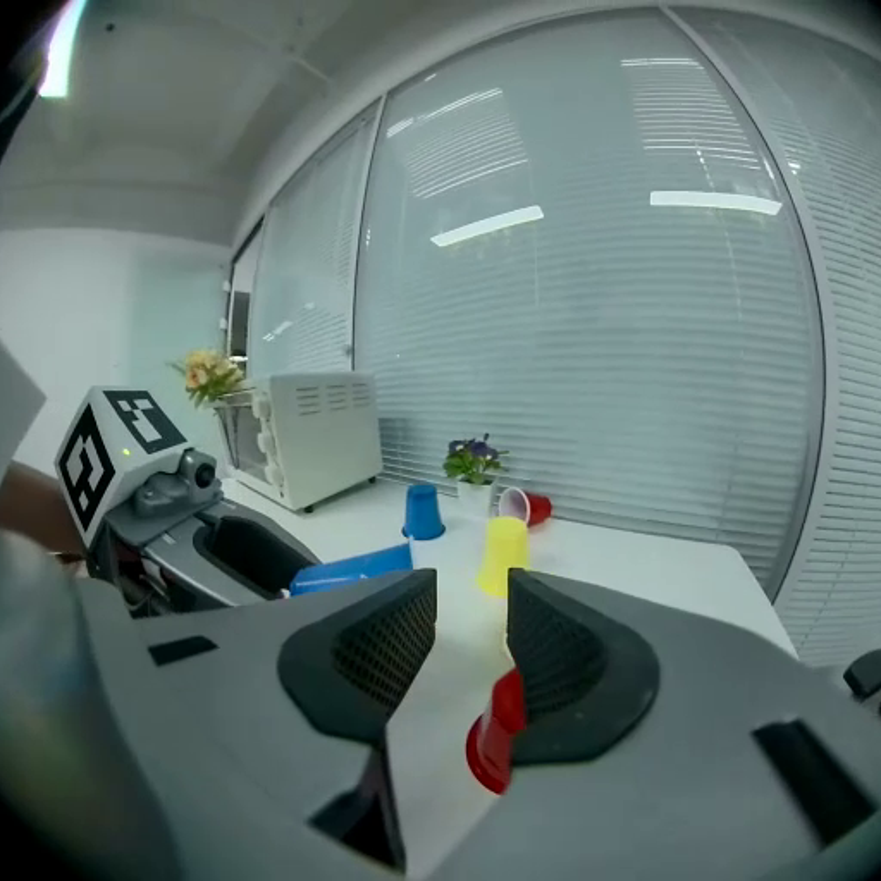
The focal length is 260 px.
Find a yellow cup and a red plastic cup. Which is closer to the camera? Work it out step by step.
Yellow cup: pixel (508, 537), depth ≈ 27.4 cm
Red plastic cup: pixel (515, 503), depth ≈ 45.3 cm
Depths: 27.4 < 45.3
Closer: yellow cup
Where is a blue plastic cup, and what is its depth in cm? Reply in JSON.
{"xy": [351, 570], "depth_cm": 12.8}
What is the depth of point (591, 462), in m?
0.46
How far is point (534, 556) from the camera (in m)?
0.35
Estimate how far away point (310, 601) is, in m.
0.07
